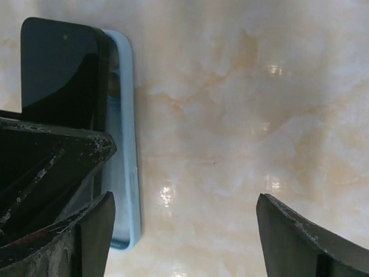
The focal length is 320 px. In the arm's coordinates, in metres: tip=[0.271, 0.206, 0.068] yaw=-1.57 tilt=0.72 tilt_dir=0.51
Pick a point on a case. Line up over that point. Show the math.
Case: pixel (124, 162)
Going straight down, the gripper lands at: (222, 168)
Gap right in the picture ≈ -0.066 m
Gap up in the picture ≈ -0.001 m
Picture right, in the arm's axes = (cos(yaw), sin(yaw)) = (cos(-1.57), sin(-1.57)) = (0.001, -1.000)
Picture up, in the arm's axes = (-sin(yaw), cos(yaw)) = (1.000, 0.001)
Move = gap right × picture right + gap up × picture up = -0.066 × (0.001, -1.000) + (-0.001) × (1.000, 0.001) = (-0.001, 0.066) m
New position = tip + move = (0.271, 0.206) + (-0.001, 0.066) = (0.270, 0.272) m
Length of the move = √((-0.001)² + 0.066²) = 0.066 m
Lined up already (within 0.02 m)? 0.066 ≥ 0.02, so no
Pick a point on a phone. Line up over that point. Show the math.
Phone: pixel (61, 58)
Going straight down, the gripper lands at: (222, 168)
Gap right in the picture ≈ -0.090 m
Gap up in the picture ≈ 0.065 m
Picture right, in the arm's axes = (cos(yaw), sin(yaw)) = (cos(-1.57), sin(-1.57)) = (0.001, -1.000)
Picture up, in the arm's axes = (-sin(yaw), cos(yaw)) = (1.000, 0.001)
Move = gap right × picture right + gap up × picture up = -0.090 × (0.001, -1.000) + 0.065 × (1.000, 0.001) = (0.065, 0.090) m
New position = tip + move = (0.271, 0.206) + (0.065, 0.090) = (0.336, 0.296) m
Length of the move = √(0.065² + 0.090²) = 0.111 m
Lined up already (within 0.02 m)? 0.111 ≥ 0.02, so no
